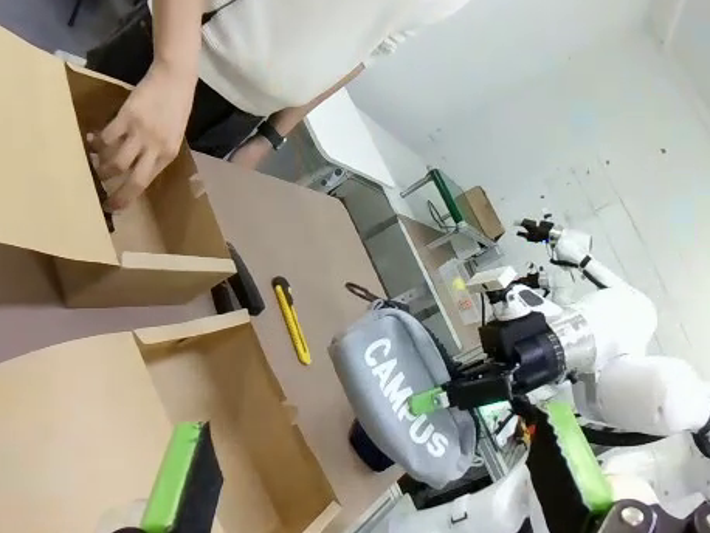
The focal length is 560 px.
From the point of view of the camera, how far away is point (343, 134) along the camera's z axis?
189.0 cm

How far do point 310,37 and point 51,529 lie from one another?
2.466ft

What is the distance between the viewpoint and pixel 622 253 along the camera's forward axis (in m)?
3.13

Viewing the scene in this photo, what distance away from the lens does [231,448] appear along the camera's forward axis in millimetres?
592

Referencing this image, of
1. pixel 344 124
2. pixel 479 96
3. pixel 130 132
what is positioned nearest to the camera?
pixel 130 132

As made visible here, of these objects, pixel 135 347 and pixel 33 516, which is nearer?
pixel 33 516

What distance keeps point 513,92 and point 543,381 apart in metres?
3.34

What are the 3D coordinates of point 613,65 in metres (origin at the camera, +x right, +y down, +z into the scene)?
(1.698, -1.327, 3.279)

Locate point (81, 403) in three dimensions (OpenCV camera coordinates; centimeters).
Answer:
(-19.5, 9.7, 36.1)

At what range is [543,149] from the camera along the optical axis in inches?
135.12

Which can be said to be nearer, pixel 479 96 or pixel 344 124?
pixel 344 124

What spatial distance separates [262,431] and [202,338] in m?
0.12

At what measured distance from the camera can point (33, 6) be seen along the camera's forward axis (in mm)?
1824

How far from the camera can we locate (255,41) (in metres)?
0.81

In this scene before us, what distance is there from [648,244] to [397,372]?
303.7 cm

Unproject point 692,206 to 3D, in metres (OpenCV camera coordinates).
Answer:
(2.034, -0.370, 2.964)

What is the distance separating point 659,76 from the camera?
3129mm

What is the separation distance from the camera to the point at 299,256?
1.00 m

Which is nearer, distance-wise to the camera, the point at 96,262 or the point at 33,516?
the point at 33,516

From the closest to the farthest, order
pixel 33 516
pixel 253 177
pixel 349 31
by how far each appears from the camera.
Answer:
pixel 33 516
pixel 349 31
pixel 253 177

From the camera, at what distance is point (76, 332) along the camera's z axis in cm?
48.5

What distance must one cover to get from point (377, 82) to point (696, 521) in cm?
317.8

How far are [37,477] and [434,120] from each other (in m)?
3.53
